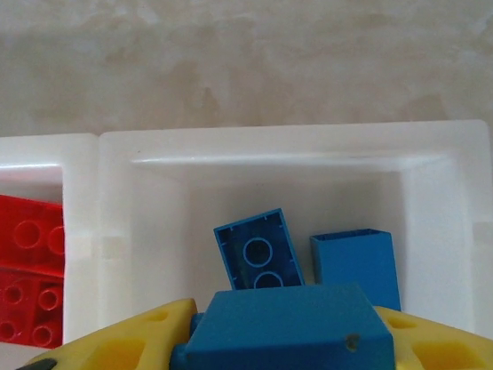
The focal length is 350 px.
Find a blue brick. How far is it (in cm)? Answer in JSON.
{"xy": [289, 342], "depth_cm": 6.3}
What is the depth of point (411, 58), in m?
0.189
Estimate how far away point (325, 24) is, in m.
0.191
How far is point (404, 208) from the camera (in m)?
0.152
